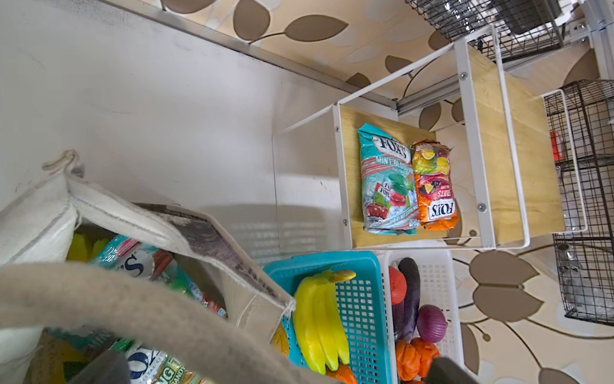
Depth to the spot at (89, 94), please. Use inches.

15.0 inches, roughly.

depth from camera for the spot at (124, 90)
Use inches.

It's 16.2 inches away.

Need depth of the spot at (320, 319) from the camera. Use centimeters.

53.0 centimeters or so.

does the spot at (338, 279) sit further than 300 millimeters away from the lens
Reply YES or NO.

YES

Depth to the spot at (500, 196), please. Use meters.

Its depth is about 0.326 meters.

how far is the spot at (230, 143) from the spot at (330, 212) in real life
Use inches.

Around 9.9 inches.

